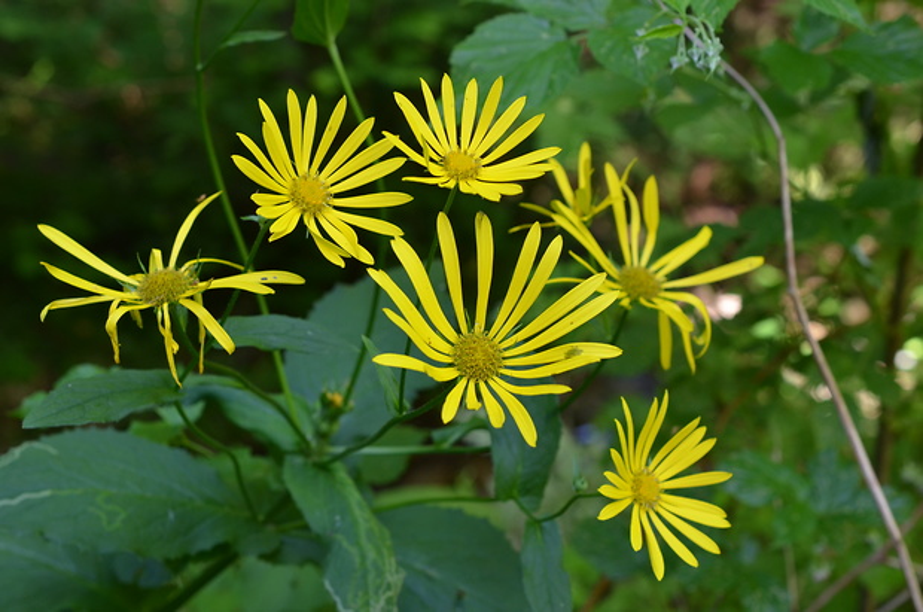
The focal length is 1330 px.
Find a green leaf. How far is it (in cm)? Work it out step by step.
Location: (103, 398)
Opposite edges: (26, 416), (174, 383)
Span in pixels = sqrt((174 - 26)^2 + (416 - 383)^2) = 152 px
True span ≈ 3.5 cm
Depth = focal length * true span / span in pixels = 1330 * 3.5 / 152 = 30.6 cm
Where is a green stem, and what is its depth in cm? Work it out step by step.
Location: (386, 429)
Opposite edges: (322, 465), (448, 389)
Span in pixels = sqrt((448 - 322)^2 + (465 - 389)^2) = 147 px
True span ≈ 3.3 cm
Depth = focal length * true span / span in pixels = 1330 * 3.3 / 147 = 29.9 cm
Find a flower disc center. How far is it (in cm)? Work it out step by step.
Location: (164, 286)
Opposite edges: (137, 292), (195, 279)
Span in pixels = sqrt((195 - 137)^2 + (292 - 279)^2) = 59 px
True span ≈ 1.4 cm
Depth = focal length * true span / span in pixels = 1330 * 1.4 / 59 = 31.6 cm
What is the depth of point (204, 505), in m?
0.374
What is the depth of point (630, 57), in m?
0.357
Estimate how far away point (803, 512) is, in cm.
41.2
